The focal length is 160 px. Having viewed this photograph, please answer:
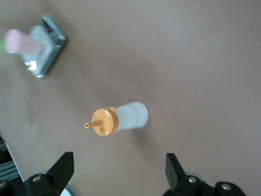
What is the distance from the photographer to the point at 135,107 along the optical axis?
39.0 cm

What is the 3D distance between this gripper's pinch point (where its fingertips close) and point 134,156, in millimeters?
300

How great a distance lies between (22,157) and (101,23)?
0.687 meters

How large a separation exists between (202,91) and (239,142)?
130 millimetres

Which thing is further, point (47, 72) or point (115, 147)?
point (47, 72)

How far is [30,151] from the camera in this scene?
2.247ft

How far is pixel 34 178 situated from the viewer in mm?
105

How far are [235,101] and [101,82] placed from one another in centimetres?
36.2

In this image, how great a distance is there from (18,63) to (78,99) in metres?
0.415

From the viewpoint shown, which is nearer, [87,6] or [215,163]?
[215,163]

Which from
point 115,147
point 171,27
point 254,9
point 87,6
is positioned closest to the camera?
point 254,9

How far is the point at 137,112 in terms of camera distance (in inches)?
14.92

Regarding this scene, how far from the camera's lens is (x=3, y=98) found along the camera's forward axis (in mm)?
791

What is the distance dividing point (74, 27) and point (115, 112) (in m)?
0.407

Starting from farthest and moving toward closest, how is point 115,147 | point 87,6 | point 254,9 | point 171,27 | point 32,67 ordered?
point 32,67 > point 87,6 > point 115,147 > point 171,27 > point 254,9

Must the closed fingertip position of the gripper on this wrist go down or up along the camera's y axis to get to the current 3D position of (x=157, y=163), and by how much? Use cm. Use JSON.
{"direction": "down", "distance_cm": 10.9}

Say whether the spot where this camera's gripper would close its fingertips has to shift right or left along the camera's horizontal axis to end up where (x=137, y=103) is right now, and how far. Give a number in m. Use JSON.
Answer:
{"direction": "right", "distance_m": 0.027}

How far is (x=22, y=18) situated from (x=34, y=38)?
0.249 meters

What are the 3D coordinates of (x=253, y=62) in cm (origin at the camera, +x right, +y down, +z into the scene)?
(24.6, -7.4, 31.6)

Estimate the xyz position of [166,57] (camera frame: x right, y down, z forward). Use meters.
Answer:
(0.090, -0.103, 0.399)

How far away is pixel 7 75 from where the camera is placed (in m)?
0.774

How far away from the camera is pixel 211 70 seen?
353mm

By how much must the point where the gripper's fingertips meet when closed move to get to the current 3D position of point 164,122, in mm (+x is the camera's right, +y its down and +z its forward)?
(96, 1, 240)

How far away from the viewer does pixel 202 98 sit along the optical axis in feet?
1.184

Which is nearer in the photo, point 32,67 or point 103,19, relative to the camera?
point 103,19

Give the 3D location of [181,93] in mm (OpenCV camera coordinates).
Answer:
(121, -13, 384)

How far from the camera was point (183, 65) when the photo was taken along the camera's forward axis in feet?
1.250
